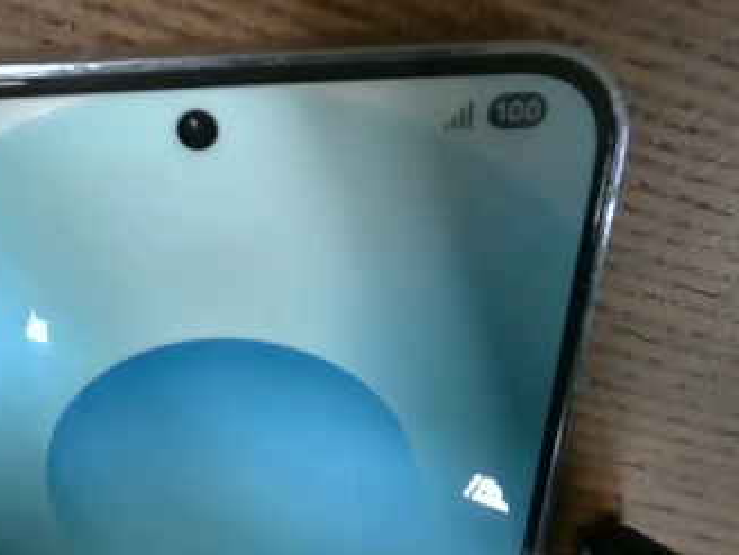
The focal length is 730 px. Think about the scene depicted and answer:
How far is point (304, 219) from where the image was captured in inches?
2.81

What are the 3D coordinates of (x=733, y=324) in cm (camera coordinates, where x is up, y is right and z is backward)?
(-0.5, 4.0, -8.7)

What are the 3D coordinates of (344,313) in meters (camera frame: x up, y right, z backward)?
(-0.004, -0.003, -0.077)

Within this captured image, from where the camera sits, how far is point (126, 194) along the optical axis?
0.068 m

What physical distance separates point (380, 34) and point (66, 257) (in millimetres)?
37

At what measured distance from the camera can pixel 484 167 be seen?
0.072m

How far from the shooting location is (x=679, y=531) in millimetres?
102

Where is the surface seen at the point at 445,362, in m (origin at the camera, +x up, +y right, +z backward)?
(-0.009, 0.008, -0.081)

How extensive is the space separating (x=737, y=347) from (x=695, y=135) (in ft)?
0.088

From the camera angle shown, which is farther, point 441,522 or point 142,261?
point 441,522

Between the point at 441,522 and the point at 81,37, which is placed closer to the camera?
the point at 81,37

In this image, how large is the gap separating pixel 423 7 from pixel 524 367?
0.130ft

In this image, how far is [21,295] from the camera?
0.071 m

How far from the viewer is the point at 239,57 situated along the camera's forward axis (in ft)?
0.214

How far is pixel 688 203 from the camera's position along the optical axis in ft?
0.260

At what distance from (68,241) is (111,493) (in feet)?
0.109

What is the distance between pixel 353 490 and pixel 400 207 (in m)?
0.036

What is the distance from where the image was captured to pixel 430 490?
0.294 feet

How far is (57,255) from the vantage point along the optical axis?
0.228 ft

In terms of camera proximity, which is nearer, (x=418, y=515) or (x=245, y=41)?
(x=245, y=41)

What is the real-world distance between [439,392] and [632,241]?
2.5cm
